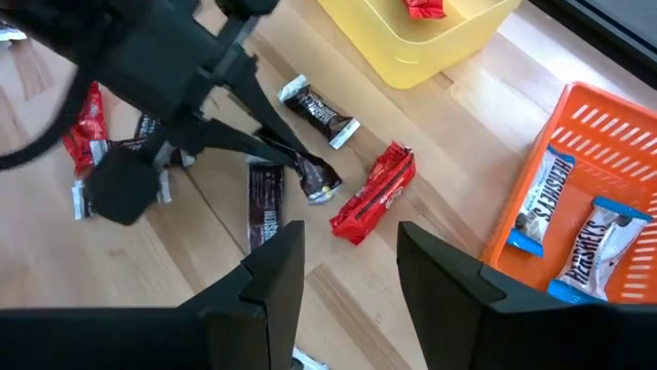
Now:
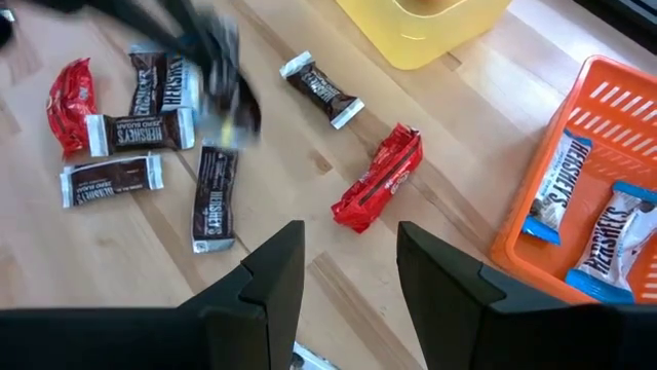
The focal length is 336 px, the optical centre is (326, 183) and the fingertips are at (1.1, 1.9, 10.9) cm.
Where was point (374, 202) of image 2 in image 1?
[369, 216]
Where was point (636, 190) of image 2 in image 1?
[615, 205]
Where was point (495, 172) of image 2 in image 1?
[483, 187]
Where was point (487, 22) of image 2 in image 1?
[477, 45]
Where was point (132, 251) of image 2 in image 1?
[142, 262]
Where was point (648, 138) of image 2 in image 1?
[625, 156]
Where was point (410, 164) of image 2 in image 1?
[403, 180]
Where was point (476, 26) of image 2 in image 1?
[467, 49]
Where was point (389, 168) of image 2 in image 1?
[384, 184]
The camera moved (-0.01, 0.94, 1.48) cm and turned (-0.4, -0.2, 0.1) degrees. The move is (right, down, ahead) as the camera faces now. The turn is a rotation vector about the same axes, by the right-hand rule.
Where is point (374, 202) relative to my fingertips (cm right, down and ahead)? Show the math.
Same point in image 1: (369, 216)
Lens distortion: small
Corrected for the turn = (369, 216) rotated by (0.4, 0.2, -0.1) degrees = (370, 214)
Parallax in y = 214 - 202 = 12 px
Pixels from centre = 214 - 183 = 31 px
Depth = (focal length * move down - pixels from centre * move ahead) / parallax = (336 * 0.94 - 31 * 1.48) / 12 = (315.84 - 45.88) / 12 = 269.96 / 12 = 22.5 cm
Right of the camera = (x - centre x) * depth / focal length = (374 - 326) * 22.5 / 336 = 3.2 cm
Down from the camera = (y - centre y) * depth / focal length = (202 - 183) * 22.5 / 336 = 1.3 cm
From the fingertips = (right, down, depth) - fingertips = (3.2, 1.3, 22.5) - (1.1, 1.9, 10.9) = (2.1, -0.6, 11.6) cm
Between the fingers? no
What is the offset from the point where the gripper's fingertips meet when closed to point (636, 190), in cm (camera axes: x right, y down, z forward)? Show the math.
Same point in image 1: (615, 205)
Lens distortion: small
Corrected for the turn = (615, 205) rotated by (0.4, 0.2, -0.1) degrees = (617, 202)
Parallax in x = 617 - 636 = -19 px
Pixels from centre = 617 - 326 = 291 px
Depth = (focal length * move right - pixels from centre * move ahead) / parallax = (336 * (-0.01) - 291 * 1.48) / (-19) = (-3.36 - 430.68) / (-19) = -434.04 / (-19) = 22.8 cm
Right of the camera ≈ 21.4 cm
Down from the camera ≈ 0.5 cm
From the fingertips = (right, down, depth) - fingertips = (21.4, 0.5, 22.8) - (1.1, 1.9, 10.9) = (20.3, -1.4, 11.9) cm
Between the fingers? no
